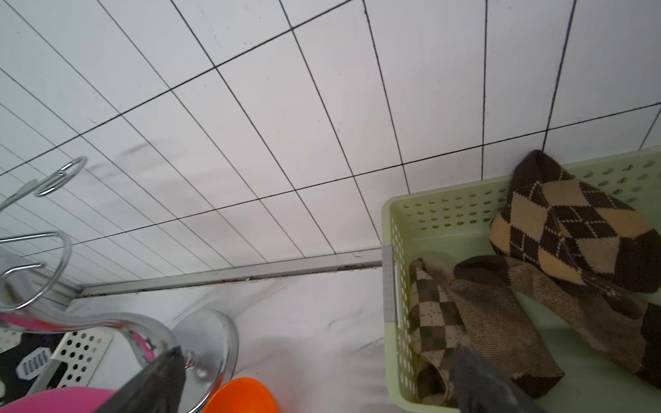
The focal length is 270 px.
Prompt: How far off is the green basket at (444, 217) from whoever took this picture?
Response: 35.8 centimetres.

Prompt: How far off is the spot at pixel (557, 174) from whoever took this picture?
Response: 29.3 centimetres.

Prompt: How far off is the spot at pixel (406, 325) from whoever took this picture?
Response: 30.7 centimetres.

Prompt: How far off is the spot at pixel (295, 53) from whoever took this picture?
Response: 23.4 centimetres.

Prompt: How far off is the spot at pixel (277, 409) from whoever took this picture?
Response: 28.3 centimetres.

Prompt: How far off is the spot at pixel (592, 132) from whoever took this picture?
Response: 26.8 centimetres.

